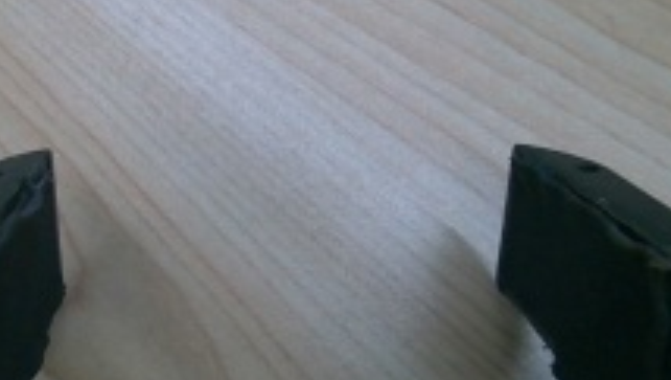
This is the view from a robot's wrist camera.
whether the spot at pixel x=402, y=168 is farther from the viewer than the spot at pixel x=509, y=227
Yes or no?
Answer: yes
Distance from camera: which is greater, the spot at pixel x=512, y=359 or the spot at pixel x=29, y=193? Reply in plain English.
Answer: The spot at pixel x=512, y=359, it's more distant.
Let me know the depth of the spot at pixel x=390, y=312. In centimeters, please. Roughly is fine. Reply in plain English.
Answer: Estimated at 11 centimetres.
The spot at pixel x=518, y=290 is less than 5 centimetres from camera, true? Yes or no?
Answer: no
